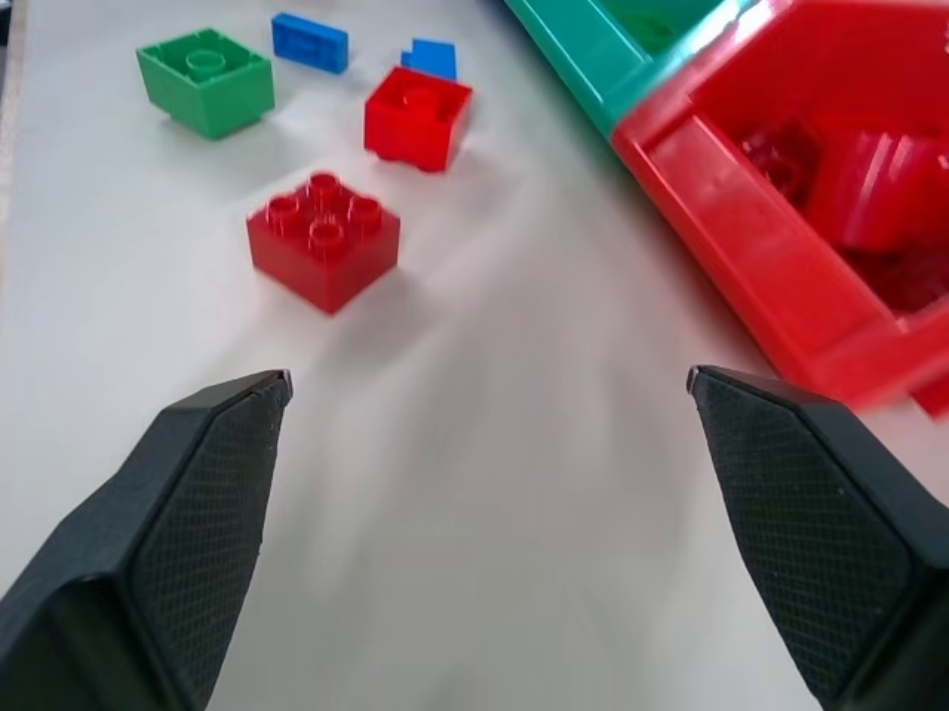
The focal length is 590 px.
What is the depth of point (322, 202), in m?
0.172
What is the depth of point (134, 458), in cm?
6.7
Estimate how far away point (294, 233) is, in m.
0.166
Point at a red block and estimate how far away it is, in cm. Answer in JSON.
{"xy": [323, 240], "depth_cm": 15.8}
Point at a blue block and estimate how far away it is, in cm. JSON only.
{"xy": [318, 45], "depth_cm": 24.6}
